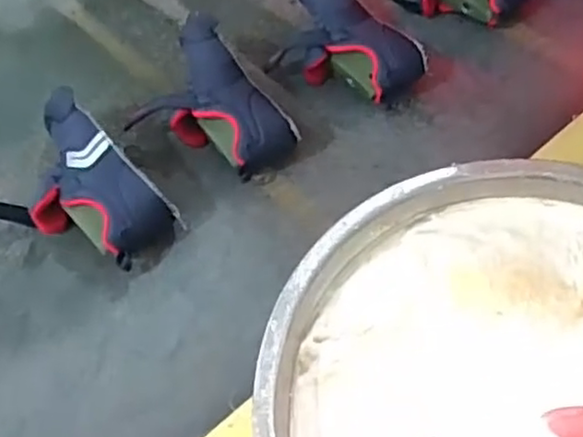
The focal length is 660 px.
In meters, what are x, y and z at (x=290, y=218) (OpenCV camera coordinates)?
(-0.001, 0.000, 0.637)

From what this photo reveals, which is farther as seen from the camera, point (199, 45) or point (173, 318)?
point (199, 45)

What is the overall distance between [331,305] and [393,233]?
0.072 meters

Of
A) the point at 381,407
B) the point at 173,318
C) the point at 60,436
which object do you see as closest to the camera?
the point at 381,407

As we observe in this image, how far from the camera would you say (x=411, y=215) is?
0.482 m

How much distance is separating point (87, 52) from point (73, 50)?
0.020 meters

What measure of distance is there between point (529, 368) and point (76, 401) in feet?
1.181

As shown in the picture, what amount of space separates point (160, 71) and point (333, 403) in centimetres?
49.0

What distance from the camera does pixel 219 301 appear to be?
0.597 m

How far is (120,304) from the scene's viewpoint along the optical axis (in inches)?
23.97

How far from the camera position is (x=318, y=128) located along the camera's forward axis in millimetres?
714

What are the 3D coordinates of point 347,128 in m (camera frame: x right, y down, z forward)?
(0.060, -0.097, 0.712)

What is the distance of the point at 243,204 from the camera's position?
657 millimetres

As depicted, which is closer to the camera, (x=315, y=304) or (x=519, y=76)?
(x=315, y=304)

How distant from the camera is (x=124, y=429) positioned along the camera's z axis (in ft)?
1.775

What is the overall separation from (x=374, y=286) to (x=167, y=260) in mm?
238

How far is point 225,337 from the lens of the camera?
0.577 metres

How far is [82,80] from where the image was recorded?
798 millimetres

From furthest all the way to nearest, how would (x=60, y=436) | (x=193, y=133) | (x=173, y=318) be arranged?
1. (x=193, y=133)
2. (x=173, y=318)
3. (x=60, y=436)

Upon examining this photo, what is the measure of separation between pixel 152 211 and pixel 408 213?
0.813 ft

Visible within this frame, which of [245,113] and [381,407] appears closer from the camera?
[381,407]

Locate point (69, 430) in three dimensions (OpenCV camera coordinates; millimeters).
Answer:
(-176, 168, 543)

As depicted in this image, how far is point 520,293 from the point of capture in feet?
1.486
